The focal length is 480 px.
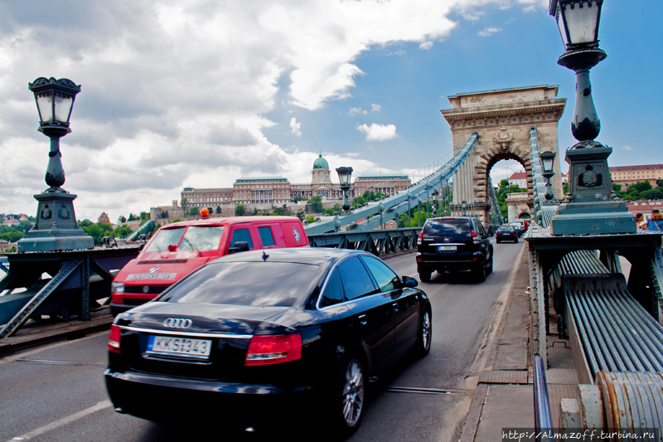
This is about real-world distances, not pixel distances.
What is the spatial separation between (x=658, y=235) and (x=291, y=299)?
3.32 m

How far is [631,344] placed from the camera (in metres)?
3.46

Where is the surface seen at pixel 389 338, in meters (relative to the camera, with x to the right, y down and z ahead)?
(0.50, 1.02, 4.19)

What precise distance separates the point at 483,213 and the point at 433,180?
10766 millimetres

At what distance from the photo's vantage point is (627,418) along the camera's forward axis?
7.06ft

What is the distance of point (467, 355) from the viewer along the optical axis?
5422 millimetres

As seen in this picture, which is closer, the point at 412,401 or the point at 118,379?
the point at 118,379

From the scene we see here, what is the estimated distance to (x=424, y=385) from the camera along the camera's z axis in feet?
14.7

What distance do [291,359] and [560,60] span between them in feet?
14.0

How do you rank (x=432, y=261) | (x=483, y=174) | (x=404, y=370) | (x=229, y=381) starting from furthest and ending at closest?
(x=483, y=174) > (x=432, y=261) > (x=404, y=370) > (x=229, y=381)

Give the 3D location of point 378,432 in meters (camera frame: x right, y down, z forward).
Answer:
(0.33, 1.51, 3.45)

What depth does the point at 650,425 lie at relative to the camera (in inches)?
83.2

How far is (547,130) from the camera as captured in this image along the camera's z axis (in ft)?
138

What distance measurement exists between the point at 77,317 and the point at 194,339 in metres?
6.30

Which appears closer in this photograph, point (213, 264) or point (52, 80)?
point (213, 264)

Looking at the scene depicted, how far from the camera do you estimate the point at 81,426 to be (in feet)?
12.0

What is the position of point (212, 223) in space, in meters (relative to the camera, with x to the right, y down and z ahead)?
(-1.79, 0.04, 7.29)

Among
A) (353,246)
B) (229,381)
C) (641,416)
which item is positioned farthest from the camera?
(353,246)

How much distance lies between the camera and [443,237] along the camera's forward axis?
1175 centimetres

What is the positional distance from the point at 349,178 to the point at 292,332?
53.0ft

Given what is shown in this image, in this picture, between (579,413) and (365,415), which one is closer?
(579,413)

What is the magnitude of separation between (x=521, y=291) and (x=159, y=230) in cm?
670

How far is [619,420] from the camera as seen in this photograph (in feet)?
7.06
